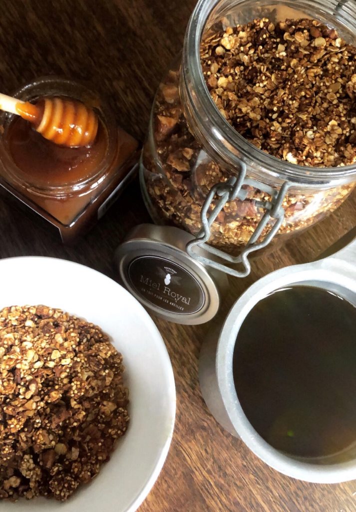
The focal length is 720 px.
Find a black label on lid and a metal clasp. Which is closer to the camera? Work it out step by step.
Black label on lid: at (167, 284), depth: about 46.3 cm
Metal clasp: at (226, 197), depth: about 36.5 cm
Depths: 36.5 < 46.3
Closer to the camera: metal clasp
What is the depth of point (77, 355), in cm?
45.7
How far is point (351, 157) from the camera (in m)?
0.40
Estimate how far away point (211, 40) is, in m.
0.40
